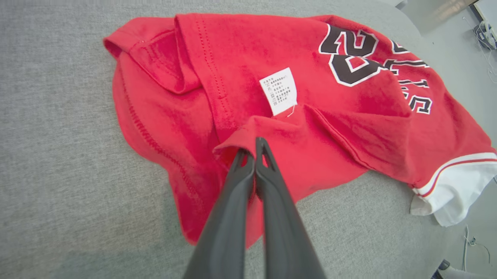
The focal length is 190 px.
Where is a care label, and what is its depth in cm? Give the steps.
Location: (279, 91)
Edge pixels: (273, 73), (288, 108)
Apparent size = sqrt((288 - 273)^2 + (108 - 73)^2) = 38 px
Physical size ≈ 3.1 cm
Distance from the camera = focal length * physical size / apparent size = 190 * 3.1 / 38 = 15.5 cm
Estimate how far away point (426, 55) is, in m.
0.416
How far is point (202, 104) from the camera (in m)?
0.146
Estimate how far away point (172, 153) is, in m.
0.132
